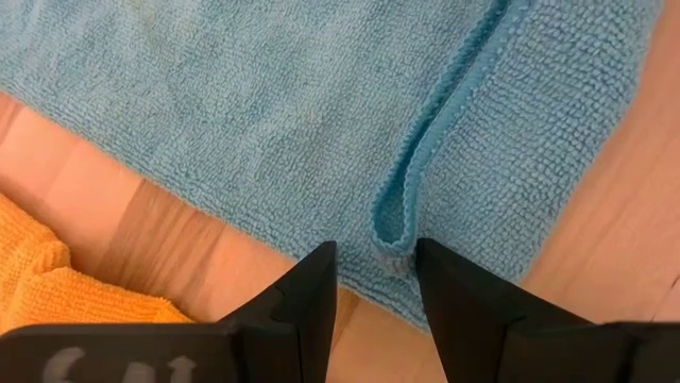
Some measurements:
Camera view: the hem at (412, 192) left or right of the gripper?
right
How far must the end effector move forward until its tips are level with the hem at (412, 192), in inches?
about 0.5 in
